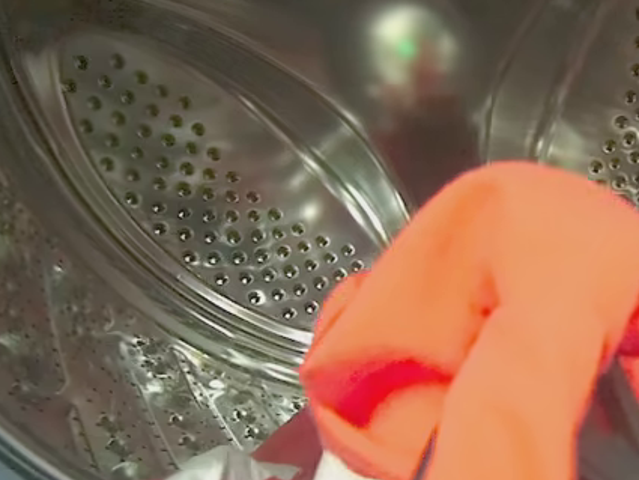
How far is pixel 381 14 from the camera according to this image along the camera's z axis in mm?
473

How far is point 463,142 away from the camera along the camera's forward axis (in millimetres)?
495

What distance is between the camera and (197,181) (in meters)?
0.523

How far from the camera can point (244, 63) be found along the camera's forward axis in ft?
1.650

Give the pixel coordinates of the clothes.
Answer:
[510, 288]

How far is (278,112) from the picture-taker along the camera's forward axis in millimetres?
512

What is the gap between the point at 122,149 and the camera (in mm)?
518

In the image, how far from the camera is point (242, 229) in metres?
0.524

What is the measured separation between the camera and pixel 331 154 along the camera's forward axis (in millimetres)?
515
